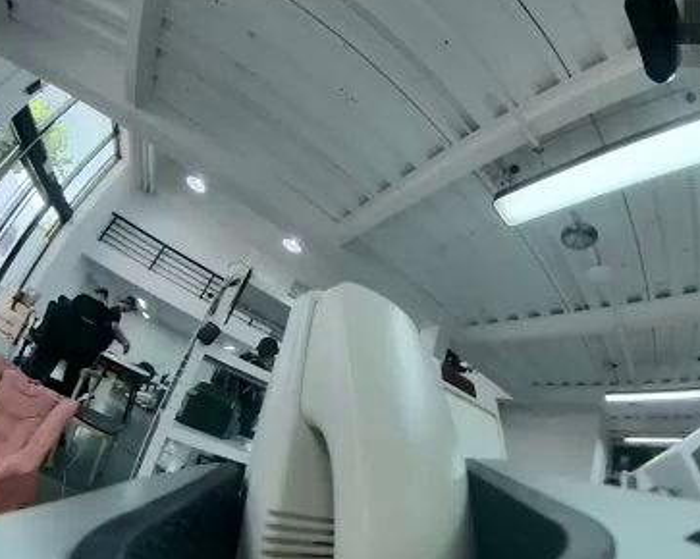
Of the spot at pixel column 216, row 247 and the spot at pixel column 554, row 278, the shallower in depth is the spot at pixel column 554, row 278.
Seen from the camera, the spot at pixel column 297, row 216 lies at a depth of 2.30 m.
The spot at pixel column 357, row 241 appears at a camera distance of 2.60 m.
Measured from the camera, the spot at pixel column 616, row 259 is 1.66 m away.
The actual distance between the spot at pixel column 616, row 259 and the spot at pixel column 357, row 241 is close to 2.06 m.
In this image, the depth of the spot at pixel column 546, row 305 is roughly 2.39 m.
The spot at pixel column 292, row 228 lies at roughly 2.40 m from the camera.
